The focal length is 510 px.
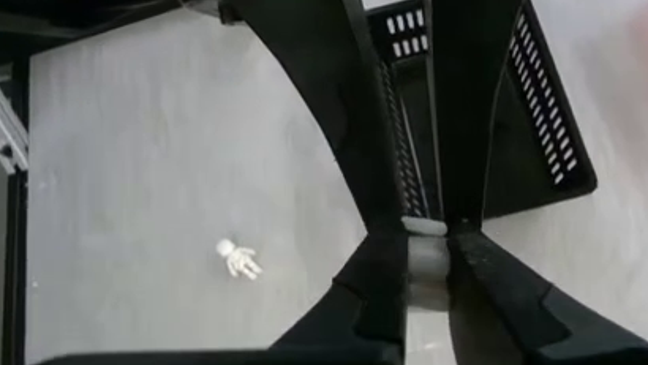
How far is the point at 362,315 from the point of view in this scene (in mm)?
67

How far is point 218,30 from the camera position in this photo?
436mm

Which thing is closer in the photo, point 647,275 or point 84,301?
point 647,275

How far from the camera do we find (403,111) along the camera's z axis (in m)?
0.363

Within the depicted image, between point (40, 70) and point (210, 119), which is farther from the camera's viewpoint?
point (40, 70)

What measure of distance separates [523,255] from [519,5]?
0.837 ft

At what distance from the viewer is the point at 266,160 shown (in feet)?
1.266

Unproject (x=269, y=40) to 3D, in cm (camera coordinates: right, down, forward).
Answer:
(-1.0, -2.7, 9.9)

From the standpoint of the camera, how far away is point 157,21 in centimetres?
45.7

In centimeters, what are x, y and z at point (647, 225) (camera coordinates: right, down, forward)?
(20.2, 2.7, 29.9)

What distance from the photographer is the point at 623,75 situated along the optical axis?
0.332m

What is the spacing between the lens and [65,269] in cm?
40.1

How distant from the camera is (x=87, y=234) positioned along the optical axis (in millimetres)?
406

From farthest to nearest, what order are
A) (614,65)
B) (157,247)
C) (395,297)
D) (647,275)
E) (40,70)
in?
1. (40,70)
2. (157,247)
3. (614,65)
4. (647,275)
5. (395,297)

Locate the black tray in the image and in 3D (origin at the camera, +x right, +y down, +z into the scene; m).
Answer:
(546, 117), at (0.140, -0.041, 0.309)

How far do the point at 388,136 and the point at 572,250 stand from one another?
9.91 inches

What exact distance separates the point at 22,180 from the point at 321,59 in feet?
1.352

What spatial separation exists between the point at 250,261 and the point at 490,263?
287mm
